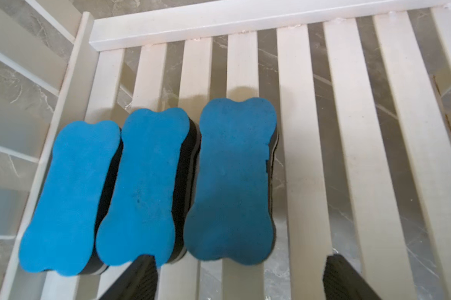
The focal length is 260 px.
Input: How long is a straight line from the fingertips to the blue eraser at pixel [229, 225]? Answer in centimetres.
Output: 2 cm in a straight line.
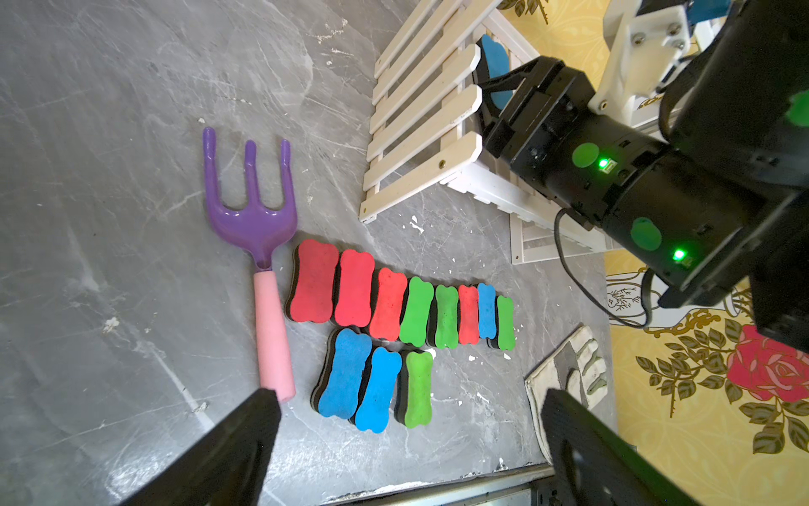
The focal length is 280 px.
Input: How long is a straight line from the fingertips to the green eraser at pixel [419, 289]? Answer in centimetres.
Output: 24 cm in a straight line.
